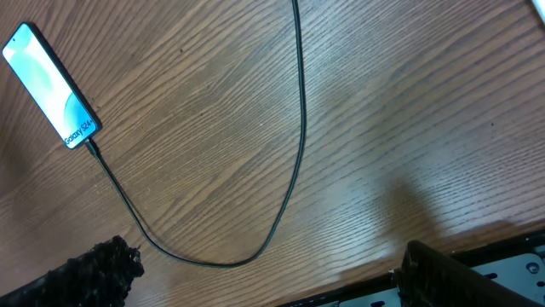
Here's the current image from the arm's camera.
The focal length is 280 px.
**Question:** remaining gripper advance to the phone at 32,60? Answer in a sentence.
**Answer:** The fingertips would draw even with the phone at 32,60 after a forward move of 303 mm.

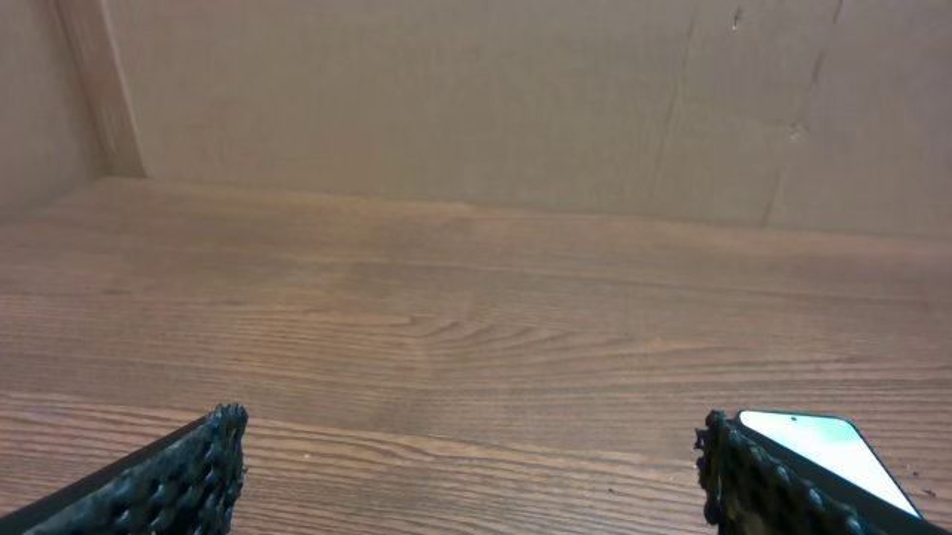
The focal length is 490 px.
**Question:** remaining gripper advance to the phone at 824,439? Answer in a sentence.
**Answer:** The fingertips would draw even with the phone at 824,439 after a forward move of 150 mm.

